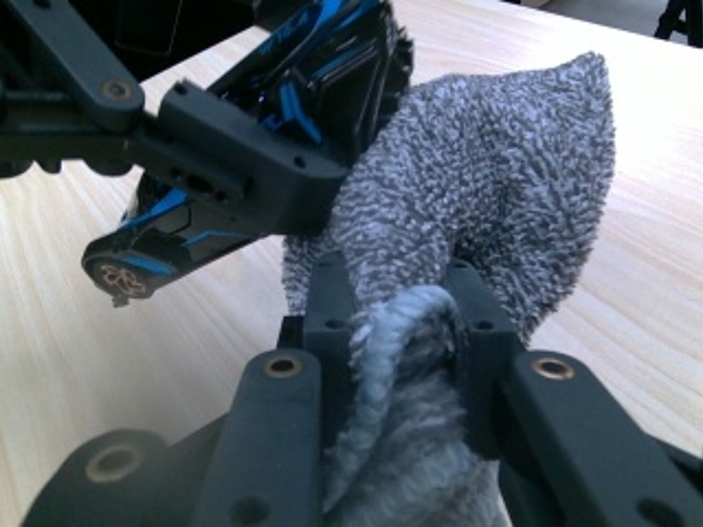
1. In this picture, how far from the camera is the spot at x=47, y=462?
Roughly 22.2 centimetres.
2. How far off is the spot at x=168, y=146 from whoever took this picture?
Roughly 9.6 centimetres.
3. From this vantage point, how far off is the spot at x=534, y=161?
Roughly 9.7 centimetres.
